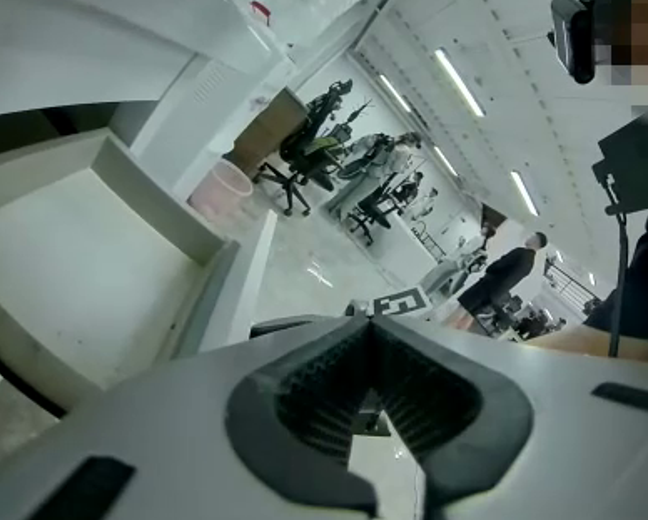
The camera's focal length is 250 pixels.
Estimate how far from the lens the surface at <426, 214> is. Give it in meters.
~5.247 m.

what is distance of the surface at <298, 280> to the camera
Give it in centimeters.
~173.6 cm.

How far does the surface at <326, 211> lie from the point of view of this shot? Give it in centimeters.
~334.3 cm.

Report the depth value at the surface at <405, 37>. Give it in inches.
~120.0 in.

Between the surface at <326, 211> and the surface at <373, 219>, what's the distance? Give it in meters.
~0.816 m.

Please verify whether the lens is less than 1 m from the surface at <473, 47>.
Nope.

